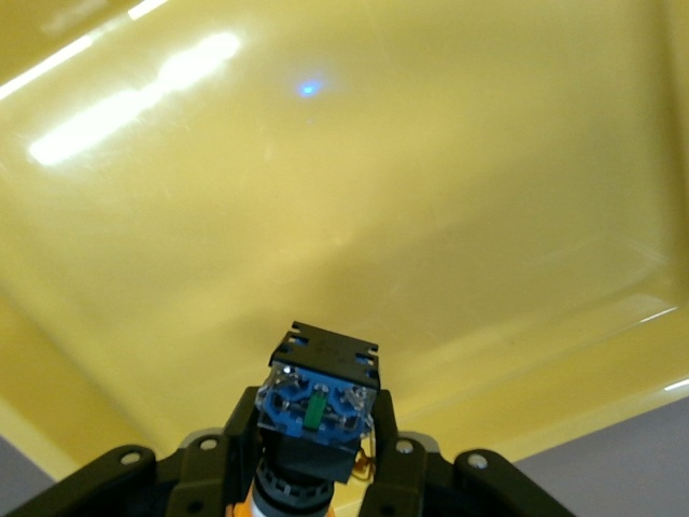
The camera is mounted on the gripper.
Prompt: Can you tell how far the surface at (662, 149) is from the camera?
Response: 17.2 cm

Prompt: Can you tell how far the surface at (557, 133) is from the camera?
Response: 16.8 cm

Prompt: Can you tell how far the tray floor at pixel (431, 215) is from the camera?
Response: 18.0 cm

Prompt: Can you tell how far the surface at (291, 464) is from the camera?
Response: 12.5 cm

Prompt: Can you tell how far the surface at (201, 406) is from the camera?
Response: 21.5 cm

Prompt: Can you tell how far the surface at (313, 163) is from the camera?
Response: 16.8 cm

